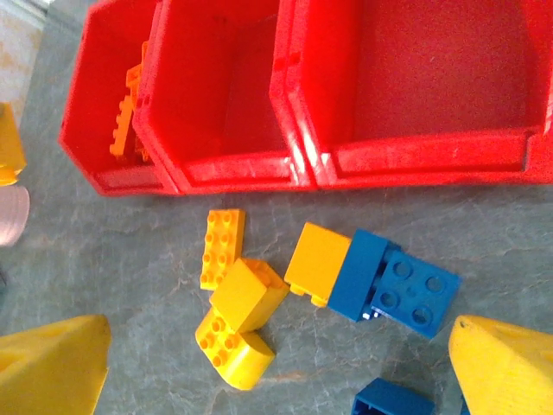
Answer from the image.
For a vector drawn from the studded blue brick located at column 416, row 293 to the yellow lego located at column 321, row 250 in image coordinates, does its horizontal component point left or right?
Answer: left
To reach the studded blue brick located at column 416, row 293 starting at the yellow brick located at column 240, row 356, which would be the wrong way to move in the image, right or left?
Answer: left
